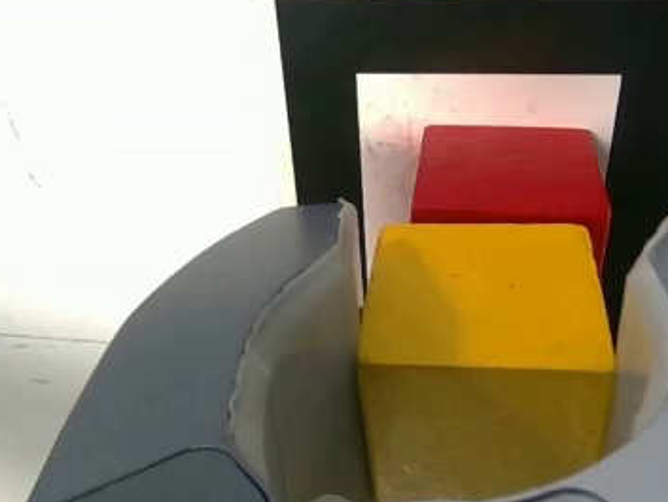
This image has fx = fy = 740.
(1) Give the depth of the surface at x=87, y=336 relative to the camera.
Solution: 24.6 centimeters
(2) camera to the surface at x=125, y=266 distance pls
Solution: 22.6 centimeters
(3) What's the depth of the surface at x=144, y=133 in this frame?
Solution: 19.9 centimeters
